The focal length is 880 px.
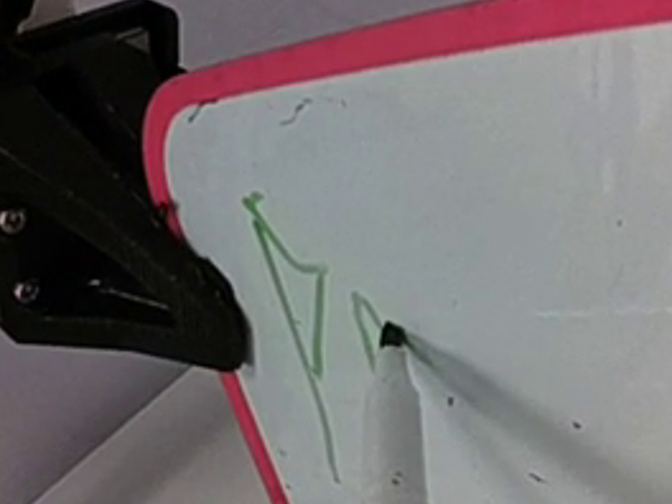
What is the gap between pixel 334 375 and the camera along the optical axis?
6.27 inches

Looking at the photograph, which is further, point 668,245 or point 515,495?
point 515,495

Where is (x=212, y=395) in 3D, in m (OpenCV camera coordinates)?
(-0.089, 0.103, 0.621)

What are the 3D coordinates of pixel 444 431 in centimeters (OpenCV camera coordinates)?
(1.8, 3.0, 14.2)

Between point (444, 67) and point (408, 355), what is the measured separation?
5.1 centimetres

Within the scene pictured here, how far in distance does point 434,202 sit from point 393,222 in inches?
0.41

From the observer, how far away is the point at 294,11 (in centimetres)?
64.7

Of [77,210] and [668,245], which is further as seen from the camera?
[77,210]

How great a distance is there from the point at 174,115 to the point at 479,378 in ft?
0.252

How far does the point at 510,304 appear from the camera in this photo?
11.8 centimetres

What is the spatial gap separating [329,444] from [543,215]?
82mm

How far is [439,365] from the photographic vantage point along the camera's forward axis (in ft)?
0.445

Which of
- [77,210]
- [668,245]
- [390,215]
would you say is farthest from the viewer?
[77,210]

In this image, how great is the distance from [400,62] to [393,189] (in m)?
0.020

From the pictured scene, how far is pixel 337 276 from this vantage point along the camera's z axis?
145 millimetres

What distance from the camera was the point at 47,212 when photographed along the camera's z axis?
184 mm

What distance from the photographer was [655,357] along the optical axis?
102 mm

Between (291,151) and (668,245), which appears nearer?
(668,245)

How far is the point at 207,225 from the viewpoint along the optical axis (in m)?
0.170

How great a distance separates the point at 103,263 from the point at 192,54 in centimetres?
44.5

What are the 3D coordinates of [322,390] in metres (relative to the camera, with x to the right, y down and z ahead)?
(-0.003, 0.026, 0.164)

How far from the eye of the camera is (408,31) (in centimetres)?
11.1

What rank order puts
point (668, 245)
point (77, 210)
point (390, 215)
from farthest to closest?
point (77, 210) → point (390, 215) → point (668, 245)
